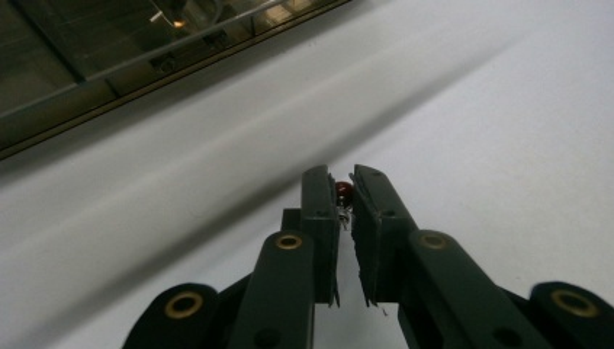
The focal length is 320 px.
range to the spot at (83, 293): 11 centimeters
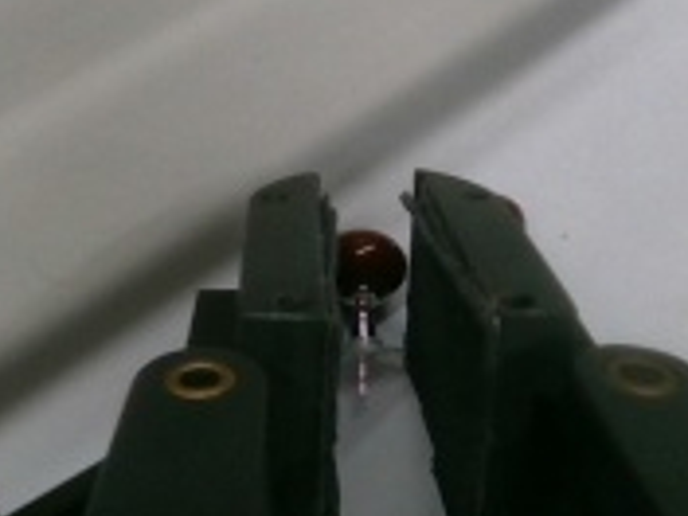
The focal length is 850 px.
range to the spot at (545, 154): 13 centimeters
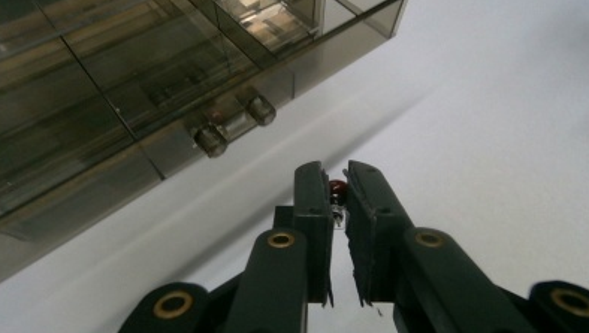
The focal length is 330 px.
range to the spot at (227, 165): 22 centimeters
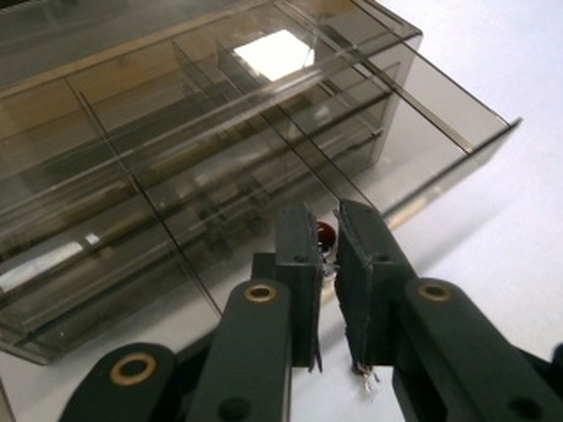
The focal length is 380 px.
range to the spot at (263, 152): 19 centimeters
